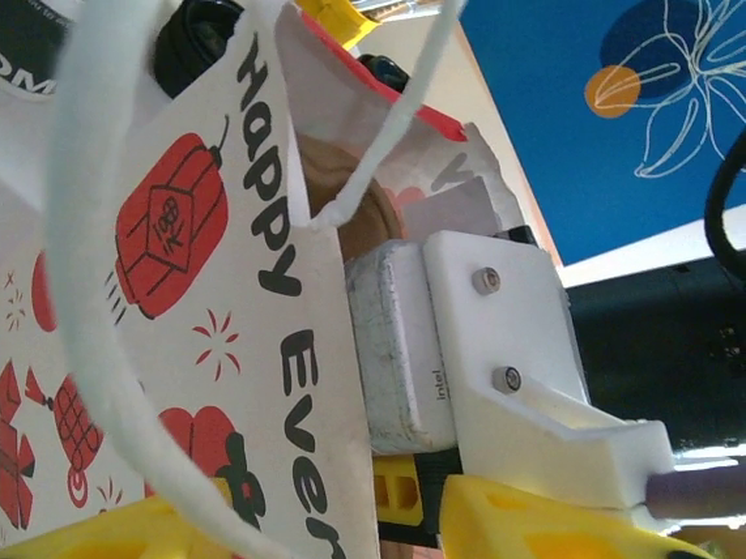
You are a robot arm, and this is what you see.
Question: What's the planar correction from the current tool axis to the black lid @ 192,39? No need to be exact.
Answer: 11 cm to the left, 9 cm up

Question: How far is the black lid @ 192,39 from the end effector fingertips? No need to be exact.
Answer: about 42 cm

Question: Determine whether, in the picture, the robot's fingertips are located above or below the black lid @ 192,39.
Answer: below

